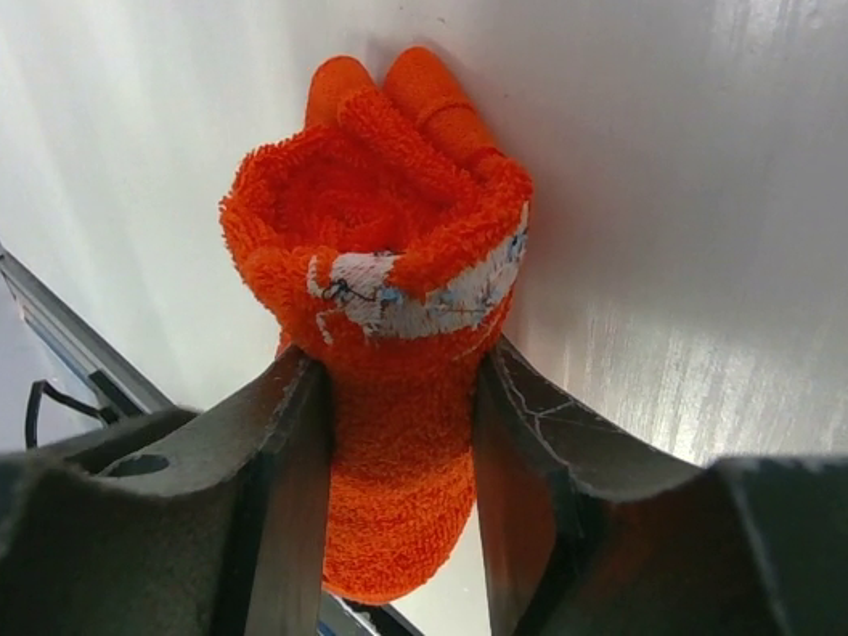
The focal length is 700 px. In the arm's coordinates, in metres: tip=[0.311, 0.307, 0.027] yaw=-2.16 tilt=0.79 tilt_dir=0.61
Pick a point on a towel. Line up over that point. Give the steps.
Towel: pixel (375, 209)
Spot straight below the gripper: (473, 280)
Gap right in the image ≈ -0.004 m
Gap up in the image ≈ 0.030 m
Image right, in the arm's axes = (cos(yaw), sin(yaw)) = (cos(-2.16), sin(-2.16)) = (-0.556, -0.831)
Image up, in the arm's axes = (-sin(yaw), cos(yaw)) = (0.831, -0.556)
Move = gap right * image right + gap up * image up = -0.004 * (-0.556, -0.831) + 0.030 * (0.831, -0.556) = (0.027, -0.013) m
Goal = tip + move = (0.311, 0.307) + (0.027, -0.013) = (0.338, 0.294) m
Distance to move = sqrt(0.027^2 + (-0.013)^2) = 0.030 m
Already lined up (within 0.02 m)? 0.030 >= 0.02, so no
